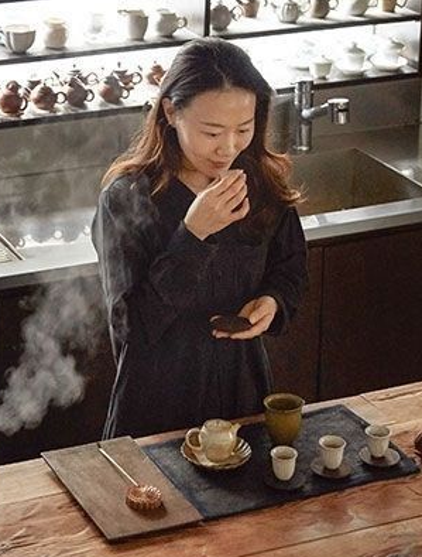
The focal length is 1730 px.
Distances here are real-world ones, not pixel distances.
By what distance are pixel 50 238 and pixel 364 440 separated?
1677mm

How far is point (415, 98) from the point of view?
604 centimetres

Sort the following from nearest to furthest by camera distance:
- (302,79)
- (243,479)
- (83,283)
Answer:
(243,479) → (83,283) → (302,79)

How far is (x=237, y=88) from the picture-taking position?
3.76m

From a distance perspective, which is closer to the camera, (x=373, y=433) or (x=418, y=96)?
(x=373, y=433)

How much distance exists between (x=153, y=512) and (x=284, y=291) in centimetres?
75

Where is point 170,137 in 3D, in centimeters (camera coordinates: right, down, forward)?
(-9, -32, 388)

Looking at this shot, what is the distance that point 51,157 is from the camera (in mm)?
5434

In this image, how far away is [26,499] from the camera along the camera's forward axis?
11.2ft

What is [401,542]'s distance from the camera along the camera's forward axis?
329cm

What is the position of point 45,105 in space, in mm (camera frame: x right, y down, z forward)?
(-517, -541, 5383)

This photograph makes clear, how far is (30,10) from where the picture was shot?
5.44 meters

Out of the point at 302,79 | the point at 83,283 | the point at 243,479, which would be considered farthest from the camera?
the point at 302,79

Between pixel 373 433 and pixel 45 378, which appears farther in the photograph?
pixel 45 378

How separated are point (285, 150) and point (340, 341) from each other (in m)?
0.81

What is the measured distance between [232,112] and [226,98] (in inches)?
1.3

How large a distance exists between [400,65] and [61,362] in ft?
6.10

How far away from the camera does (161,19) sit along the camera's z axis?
18.1 ft

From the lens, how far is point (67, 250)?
4.83m

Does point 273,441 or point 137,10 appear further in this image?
point 137,10

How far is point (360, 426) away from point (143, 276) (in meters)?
0.57

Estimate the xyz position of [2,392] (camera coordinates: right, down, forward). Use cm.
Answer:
(-58, 32, 481)

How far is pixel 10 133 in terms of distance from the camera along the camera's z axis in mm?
5338
